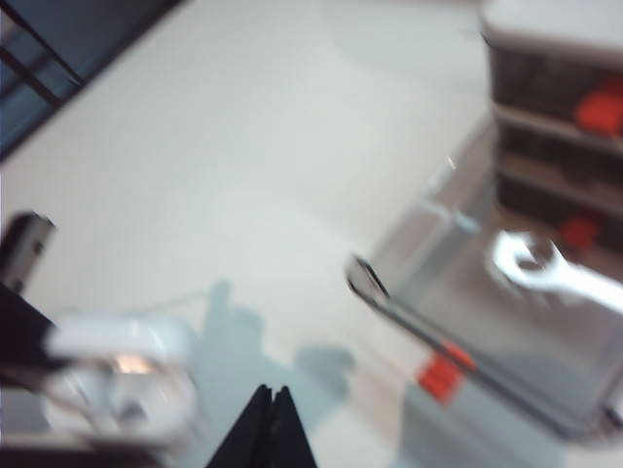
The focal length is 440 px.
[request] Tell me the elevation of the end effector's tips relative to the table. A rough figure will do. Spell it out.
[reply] nineteen centimetres
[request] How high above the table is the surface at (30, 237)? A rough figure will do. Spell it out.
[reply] eighteen centimetres
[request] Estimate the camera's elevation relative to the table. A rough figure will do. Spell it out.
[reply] twenty-eight centimetres
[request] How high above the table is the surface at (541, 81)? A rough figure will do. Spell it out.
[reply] thirteen centimetres
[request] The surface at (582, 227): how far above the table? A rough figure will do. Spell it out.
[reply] three centimetres
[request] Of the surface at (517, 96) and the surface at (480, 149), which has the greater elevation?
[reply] the surface at (517, 96)
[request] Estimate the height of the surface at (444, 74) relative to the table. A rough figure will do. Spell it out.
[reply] zero centimetres
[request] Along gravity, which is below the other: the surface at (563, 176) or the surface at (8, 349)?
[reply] the surface at (563, 176)
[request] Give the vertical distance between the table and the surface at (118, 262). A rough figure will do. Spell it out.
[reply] zero centimetres
